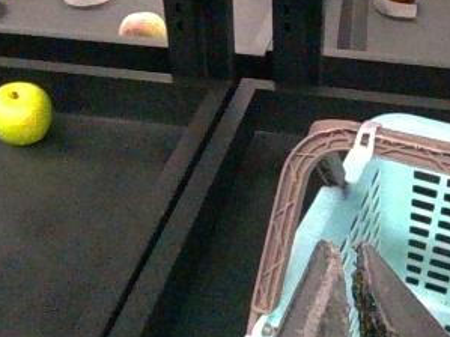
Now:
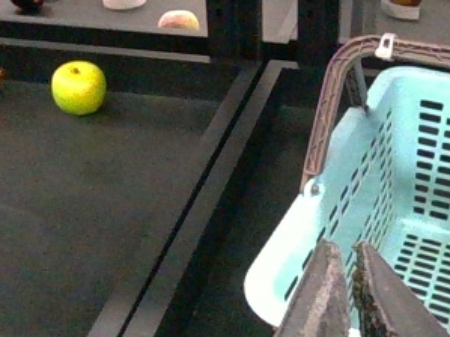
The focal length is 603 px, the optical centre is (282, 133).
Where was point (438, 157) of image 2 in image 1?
[436, 223]
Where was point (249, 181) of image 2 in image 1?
[211, 236]
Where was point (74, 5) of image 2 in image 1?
[31, 1]
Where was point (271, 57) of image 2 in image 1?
[244, 75]
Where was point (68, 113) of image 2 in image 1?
[7, 143]
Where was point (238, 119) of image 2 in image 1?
[200, 159]
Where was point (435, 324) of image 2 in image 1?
on the gripper
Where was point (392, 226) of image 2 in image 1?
hidden
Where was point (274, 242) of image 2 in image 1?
out of view
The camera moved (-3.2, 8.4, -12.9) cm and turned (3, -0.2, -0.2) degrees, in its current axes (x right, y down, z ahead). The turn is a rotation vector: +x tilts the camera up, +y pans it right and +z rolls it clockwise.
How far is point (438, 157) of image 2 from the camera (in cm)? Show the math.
Match in image 1: (436, 223)
Lens distortion: small
With the camera's turn undone = (436, 223) rotated by (-3, 0.2, 0.2) degrees = (439, 256)
Parallax in y = 256 - 157 = 99 px
Pixels from centre = 256 - 133 = 123 px
Depth = (focal length * move down - pixels from centre * move ahead) / parallax = (603 * 8.4 - 123 * (-12.9)) / 99 = (5065.2 - (-1586.7)) / 99 = 6651.9 / 99 = 67.2 cm
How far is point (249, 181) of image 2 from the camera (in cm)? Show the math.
Match in image 1: (211, 236)
Lens distortion: small
With the camera's turn undone = (211, 236) rotated by (-3, 0.2, 0.2) degrees = (212, 269)
Parallax in y = 269 - 181 = 88 px
Pixels from centre = 269 - 133 = 136 px
Depth = (focal length * move down - pixels from centre * move ahead) / parallax = (603 * 8.4 - 136 * (-12.9)) / 88 = (5065.2 - (-1754.4)) / 88 = 6819.6 / 88 = 77.5 cm
